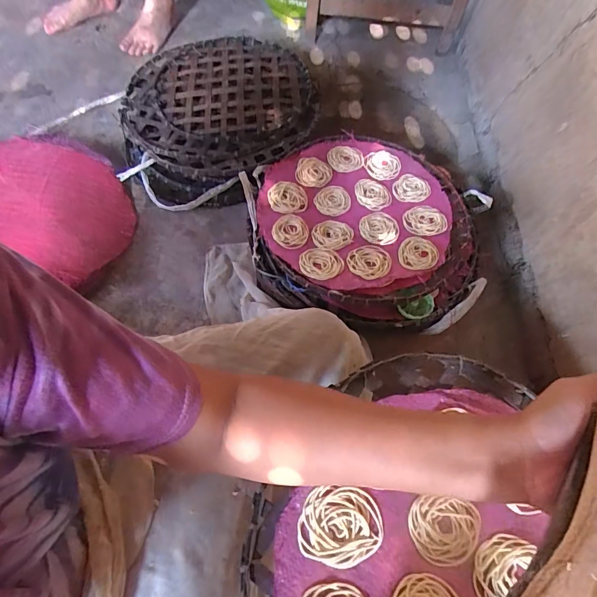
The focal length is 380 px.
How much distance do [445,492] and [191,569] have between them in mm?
267

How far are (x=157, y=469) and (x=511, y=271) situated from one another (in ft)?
2.469

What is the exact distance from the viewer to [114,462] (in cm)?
38.7

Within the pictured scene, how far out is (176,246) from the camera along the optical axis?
0.769 meters

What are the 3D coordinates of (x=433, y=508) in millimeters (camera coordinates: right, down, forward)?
(129, 201, 364)

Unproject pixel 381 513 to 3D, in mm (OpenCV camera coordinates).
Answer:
(79, 205, 363)

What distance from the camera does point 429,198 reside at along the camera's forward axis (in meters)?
0.736

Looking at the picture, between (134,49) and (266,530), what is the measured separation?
43.01 inches

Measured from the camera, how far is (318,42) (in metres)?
1.157

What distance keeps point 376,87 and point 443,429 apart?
104.7cm

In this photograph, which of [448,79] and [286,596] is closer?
[286,596]

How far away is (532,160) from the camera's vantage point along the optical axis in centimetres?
78.3

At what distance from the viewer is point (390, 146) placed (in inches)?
30.78

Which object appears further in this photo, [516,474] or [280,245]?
[280,245]

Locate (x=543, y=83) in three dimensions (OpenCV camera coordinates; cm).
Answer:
(49.7, -43.6, 77.2)

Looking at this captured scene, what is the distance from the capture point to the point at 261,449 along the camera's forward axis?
0.296 m

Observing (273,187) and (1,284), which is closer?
(1,284)

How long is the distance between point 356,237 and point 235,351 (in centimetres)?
32.9

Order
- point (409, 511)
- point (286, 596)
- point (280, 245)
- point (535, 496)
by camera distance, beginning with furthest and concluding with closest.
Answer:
point (280, 245)
point (409, 511)
point (286, 596)
point (535, 496)

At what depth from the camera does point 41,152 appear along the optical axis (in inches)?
29.18

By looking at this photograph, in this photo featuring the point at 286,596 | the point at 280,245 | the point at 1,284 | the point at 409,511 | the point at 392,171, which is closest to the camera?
the point at 1,284

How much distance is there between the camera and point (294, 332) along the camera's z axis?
48.1 centimetres

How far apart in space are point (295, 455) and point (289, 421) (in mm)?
26
